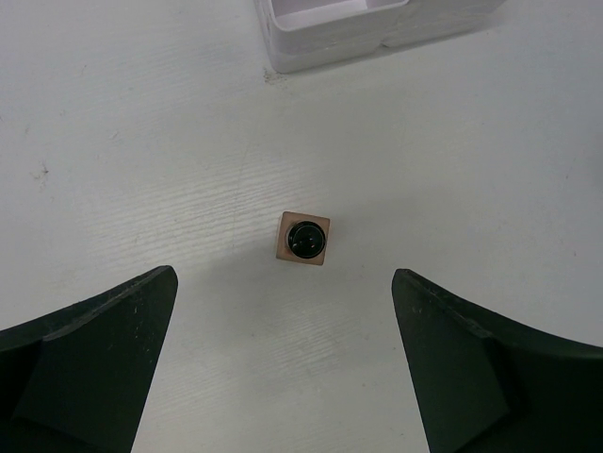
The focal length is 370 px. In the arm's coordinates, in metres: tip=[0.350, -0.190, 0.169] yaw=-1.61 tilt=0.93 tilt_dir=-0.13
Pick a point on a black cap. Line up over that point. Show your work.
Black cap: pixel (303, 237)
Where the gripper would land: (269, 260)
Error right in the picture ≈ 0.015 m
Error up in the picture ≈ 0.017 m
Picture right, in the arm's axes = (cos(yaw), sin(yaw)) = (cos(-1.61), sin(-1.61)) = (-0.039, -0.999)
Picture up, in the arm's axes = (-sin(yaw), cos(yaw)) = (0.999, -0.039)
Move = error right * picture right + error up * picture up = 0.015 * (-0.039, -0.999) + 0.017 * (0.999, -0.039) = (0.016, -0.016) m
Target = tip + move = (0.350, -0.190) + (0.016, -0.016) = (0.366, -0.206) m
Length of the move = sqrt(0.016^2 + (-0.016)^2) = 0.023 m
Lined up before moving (within 0.02 m)? 0.023 >= 0.02, so no
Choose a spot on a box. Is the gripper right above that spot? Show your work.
Box: pixel (367, 32)
Where the gripper would land: (269, 260)
Error right in the picture ≈ 0.068 m
Error up in the picture ≈ 0.166 m
Picture right, in the arm's axes = (cos(yaw), sin(yaw)) = (cos(-1.61), sin(-1.61)) = (-0.039, -0.999)
Picture up, in the arm's axes = (-sin(yaw), cos(yaw)) = (0.999, -0.039)
Move = error right * picture right + error up * picture up = 0.068 * (-0.039, -0.999) + 0.166 * (0.999, -0.039) = (0.163, -0.074) m
Target = tip + move = (0.350, -0.190) + (0.163, -0.074) = (0.513, -0.264) m
Length of the move = sqrt(0.163^2 + (-0.074)^2) = 0.179 m
Lined up (within 0.02 m)? 0.179 >= 0.02, so no
